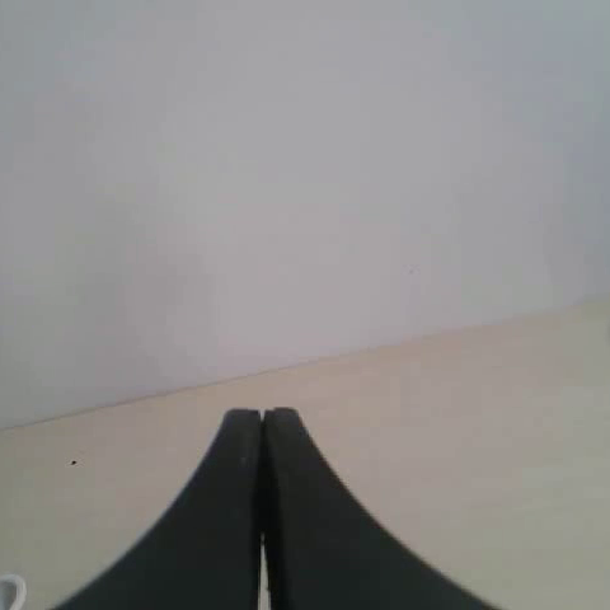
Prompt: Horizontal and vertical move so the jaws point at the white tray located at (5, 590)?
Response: Needs 17.8 cm to the left and 29.2 cm down to point at the white tray.

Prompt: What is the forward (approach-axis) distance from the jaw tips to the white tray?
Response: About 25.0 cm, forward only.

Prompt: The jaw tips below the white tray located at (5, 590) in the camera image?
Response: No.

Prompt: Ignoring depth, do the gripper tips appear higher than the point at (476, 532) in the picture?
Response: Yes.

